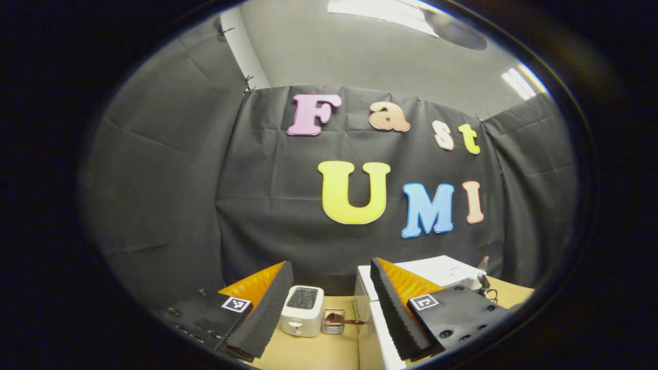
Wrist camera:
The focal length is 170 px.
Between the spot at x=312, y=126 and the toaster at x=302, y=311, the greater distance from the camera belongs to the spot at x=312, y=126.
As the crow flies, the toaster at x=302, y=311 to the spot at x=242, y=112 is 114.0 cm.
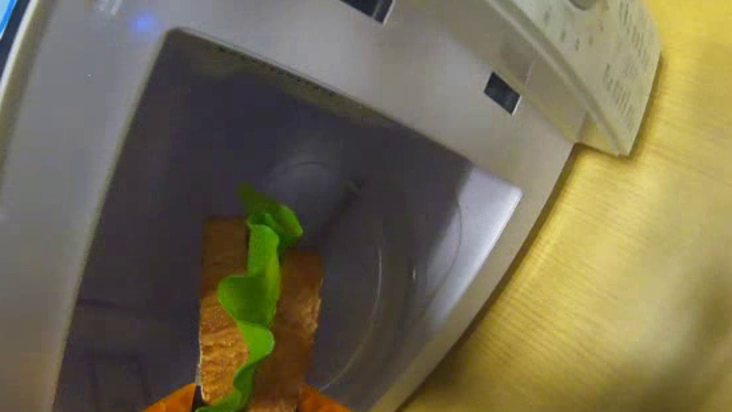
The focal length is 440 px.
Between the spot at x=484, y=194 and the sandwich at x=254, y=310, the greater distance from the camera belongs to the spot at x=484, y=194.
As the crow flies, the sandwich at x=254, y=310 to the spot at x=570, y=243 is 18.9 cm.
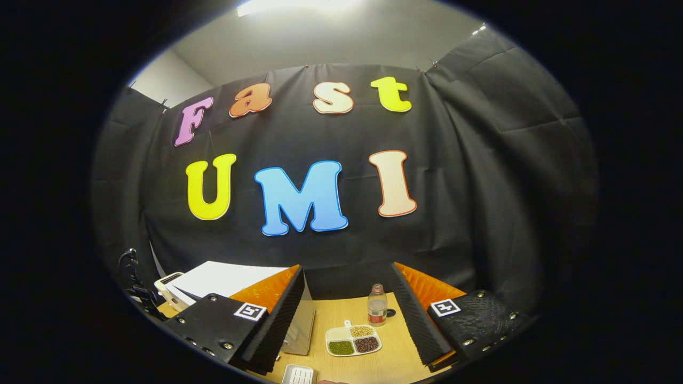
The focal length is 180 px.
Between the microwave at x=224, y=277 and the spot at x=314, y=121, the greater distance from the camera belongs to the spot at x=314, y=121.
As the crow flies, the microwave at x=224, y=277 to the small bottle at x=376, y=312 is 47.5 cm.
